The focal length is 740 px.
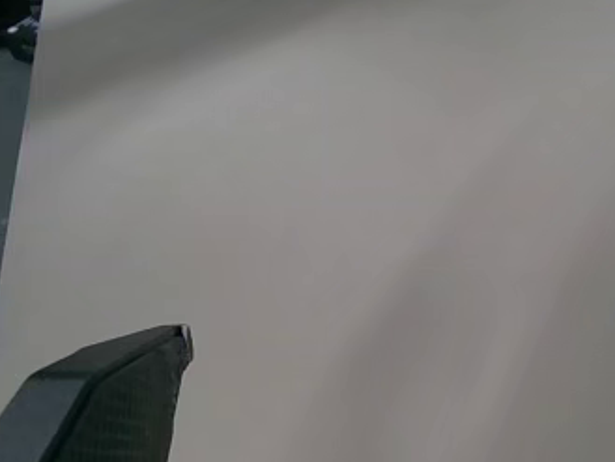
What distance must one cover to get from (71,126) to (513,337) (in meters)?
0.20

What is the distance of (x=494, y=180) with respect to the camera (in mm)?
233

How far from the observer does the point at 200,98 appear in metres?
0.30

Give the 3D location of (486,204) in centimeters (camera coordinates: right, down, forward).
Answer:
(5.5, -0.8, 22.5)

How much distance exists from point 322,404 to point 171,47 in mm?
208

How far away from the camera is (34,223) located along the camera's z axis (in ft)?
0.87

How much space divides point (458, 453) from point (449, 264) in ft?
0.20

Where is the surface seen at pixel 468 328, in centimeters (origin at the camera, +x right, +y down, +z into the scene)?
(4.2, 2.6, 19.0)

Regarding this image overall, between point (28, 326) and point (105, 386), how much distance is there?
0.532 feet

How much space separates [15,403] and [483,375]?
129 millimetres

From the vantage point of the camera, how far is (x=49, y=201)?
0.900 ft

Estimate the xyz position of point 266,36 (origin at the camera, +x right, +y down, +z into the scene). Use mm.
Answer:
(-17, -83, 331)

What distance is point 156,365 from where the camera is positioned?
9.1 centimetres

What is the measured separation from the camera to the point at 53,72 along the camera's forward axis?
34.4 cm

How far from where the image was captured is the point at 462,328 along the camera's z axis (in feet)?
0.62

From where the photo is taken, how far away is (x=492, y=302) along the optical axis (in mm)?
194

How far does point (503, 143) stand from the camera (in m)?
0.25
